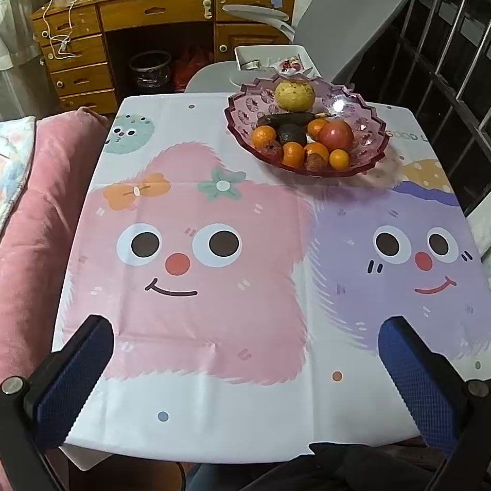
Could you tell me the width of the red fruit at (336, 134)? (Unit: inches) Number only.
2.1
camera to the yellow fruit at (294, 97) distance pls
(Unit: inches) Number only.
20.4
Depth estimate for the red fruit at (336, 134), please. (Unit: inches) Number only.
18.5
